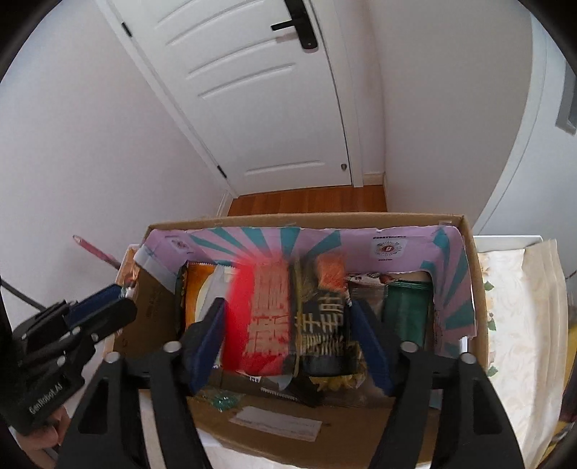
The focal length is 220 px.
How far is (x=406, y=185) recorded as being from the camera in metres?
0.611

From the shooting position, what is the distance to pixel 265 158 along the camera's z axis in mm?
1151

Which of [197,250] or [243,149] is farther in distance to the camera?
[243,149]

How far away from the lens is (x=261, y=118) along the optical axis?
3.021ft

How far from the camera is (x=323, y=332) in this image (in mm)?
102

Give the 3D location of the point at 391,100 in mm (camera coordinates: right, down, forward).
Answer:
(358, -512, 589)

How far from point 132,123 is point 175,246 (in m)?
0.882

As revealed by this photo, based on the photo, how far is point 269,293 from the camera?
115mm

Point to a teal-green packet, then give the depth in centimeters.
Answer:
(408, 310), 18.3 centimeters

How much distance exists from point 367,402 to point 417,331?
81mm

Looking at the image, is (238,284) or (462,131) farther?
(462,131)

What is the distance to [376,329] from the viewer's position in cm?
8.1

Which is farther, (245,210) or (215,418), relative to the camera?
(245,210)

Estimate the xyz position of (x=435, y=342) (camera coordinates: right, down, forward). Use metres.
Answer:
(0.134, 0.087, 0.156)

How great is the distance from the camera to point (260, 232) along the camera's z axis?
0.613 ft

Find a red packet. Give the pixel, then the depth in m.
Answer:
[260,318], 0.107 m

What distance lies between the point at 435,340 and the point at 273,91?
39.28 inches

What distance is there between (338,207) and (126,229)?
42.00 inches

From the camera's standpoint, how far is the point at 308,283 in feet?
0.386
